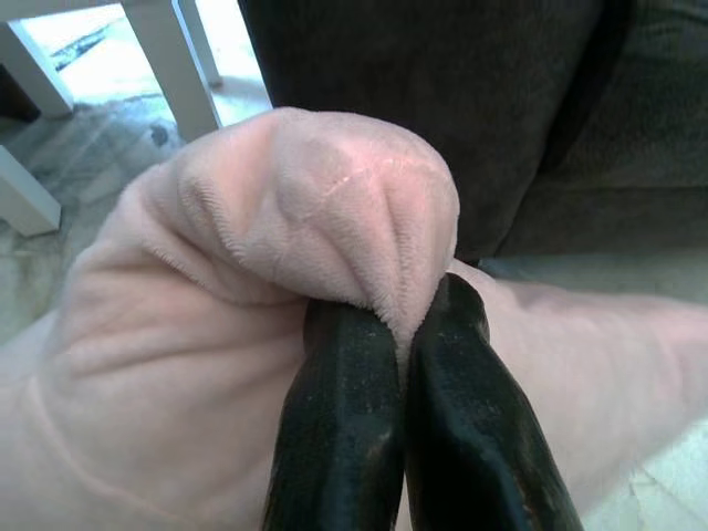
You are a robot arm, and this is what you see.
In camera coordinates, the surface at (112, 285) has a depth of 10.5 cm.
The surface at (1, 138) has a depth from the camera of 83.7 cm.
The camera's distance to the surface at (360, 102) comes out to 30.1 cm.
From the look of it, the surface at (94, 254) is 10.6 cm from the camera.
